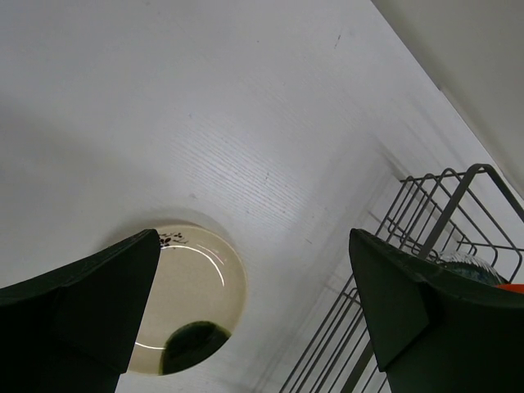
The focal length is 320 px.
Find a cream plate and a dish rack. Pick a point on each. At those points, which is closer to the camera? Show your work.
Cream plate: pixel (197, 296), depth ~ 32.6 cm
Dish rack: pixel (419, 225), depth ~ 45.9 cm
Comparison: 32.6 < 45.9
Closer to the camera: cream plate
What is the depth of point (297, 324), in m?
0.393
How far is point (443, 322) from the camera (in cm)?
7.0
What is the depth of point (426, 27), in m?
0.365
